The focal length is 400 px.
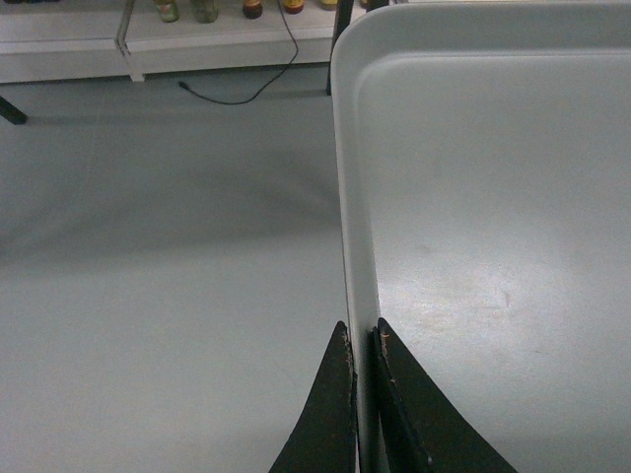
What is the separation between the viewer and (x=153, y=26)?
1302 millimetres

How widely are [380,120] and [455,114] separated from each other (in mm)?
27

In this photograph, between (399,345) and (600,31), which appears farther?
(600,31)

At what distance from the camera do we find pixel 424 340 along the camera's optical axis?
100 millimetres

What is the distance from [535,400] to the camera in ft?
0.33

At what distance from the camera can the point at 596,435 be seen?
100 mm

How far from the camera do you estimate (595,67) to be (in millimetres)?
151

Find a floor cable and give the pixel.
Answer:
(237, 102)

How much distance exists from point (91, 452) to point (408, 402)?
99.9cm

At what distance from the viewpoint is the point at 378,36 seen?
5.75 inches

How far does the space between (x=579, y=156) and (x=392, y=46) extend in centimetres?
7.7

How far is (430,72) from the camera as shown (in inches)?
5.79

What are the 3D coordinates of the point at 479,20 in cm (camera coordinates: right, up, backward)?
(5.9, 8.3, -14.5)

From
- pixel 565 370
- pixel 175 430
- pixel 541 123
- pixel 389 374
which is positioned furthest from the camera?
pixel 175 430

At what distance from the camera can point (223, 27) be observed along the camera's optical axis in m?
1.30

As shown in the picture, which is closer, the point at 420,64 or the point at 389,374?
the point at 389,374

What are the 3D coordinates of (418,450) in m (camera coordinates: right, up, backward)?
(0.016, -0.034, -0.064)
